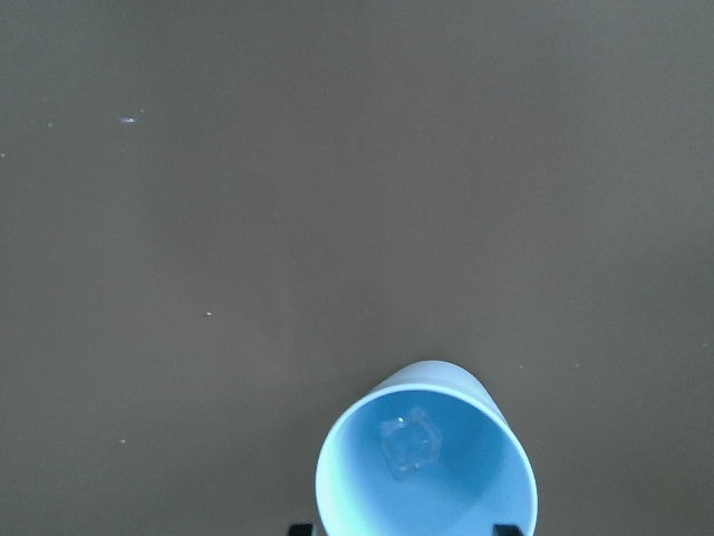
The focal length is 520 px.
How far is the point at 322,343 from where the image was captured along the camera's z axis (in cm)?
26.9

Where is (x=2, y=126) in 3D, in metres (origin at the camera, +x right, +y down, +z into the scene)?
(-0.211, -0.083, 0.304)

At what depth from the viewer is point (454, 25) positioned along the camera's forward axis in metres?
0.247

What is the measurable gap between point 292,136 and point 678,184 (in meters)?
0.183

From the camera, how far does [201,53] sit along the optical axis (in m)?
0.275

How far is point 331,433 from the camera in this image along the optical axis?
7.26 inches

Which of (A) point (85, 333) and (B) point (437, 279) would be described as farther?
(A) point (85, 333)

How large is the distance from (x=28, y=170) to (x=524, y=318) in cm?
29.0

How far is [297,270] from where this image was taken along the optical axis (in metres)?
0.270

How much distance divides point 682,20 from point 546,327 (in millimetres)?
149

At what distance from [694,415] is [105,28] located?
359 mm

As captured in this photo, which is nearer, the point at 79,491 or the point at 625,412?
the point at 625,412

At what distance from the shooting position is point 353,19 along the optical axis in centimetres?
25.7

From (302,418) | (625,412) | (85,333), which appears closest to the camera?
(625,412)

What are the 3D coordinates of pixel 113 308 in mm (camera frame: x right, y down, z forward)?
(-140, 24, 294)

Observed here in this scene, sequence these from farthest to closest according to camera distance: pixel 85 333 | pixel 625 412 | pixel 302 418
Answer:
pixel 85 333 → pixel 302 418 → pixel 625 412

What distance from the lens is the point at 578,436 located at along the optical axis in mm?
244

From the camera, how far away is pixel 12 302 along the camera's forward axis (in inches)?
12.15

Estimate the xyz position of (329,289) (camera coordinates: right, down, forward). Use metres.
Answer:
(-0.015, 0.012, 0.266)

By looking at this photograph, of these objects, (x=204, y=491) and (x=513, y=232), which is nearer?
(x=513, y=232)

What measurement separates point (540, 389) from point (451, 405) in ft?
0.142

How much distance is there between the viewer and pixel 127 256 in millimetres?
291

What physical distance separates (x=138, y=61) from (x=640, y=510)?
342mm
